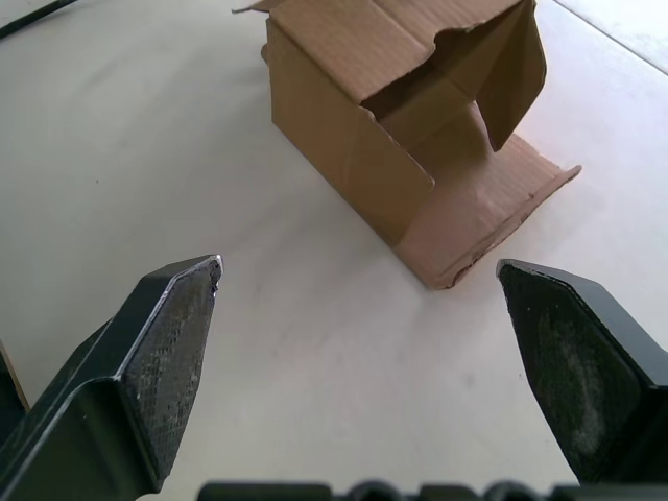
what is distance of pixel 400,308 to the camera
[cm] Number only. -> 18.7
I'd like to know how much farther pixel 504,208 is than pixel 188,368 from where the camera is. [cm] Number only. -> 13.5
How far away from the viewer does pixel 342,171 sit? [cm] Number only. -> 19.9
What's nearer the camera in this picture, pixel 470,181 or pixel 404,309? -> pixel 404,309
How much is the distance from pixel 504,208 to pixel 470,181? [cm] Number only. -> 2.3
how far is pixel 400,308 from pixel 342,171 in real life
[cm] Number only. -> 7.0
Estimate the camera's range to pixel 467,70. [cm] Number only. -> 21.1
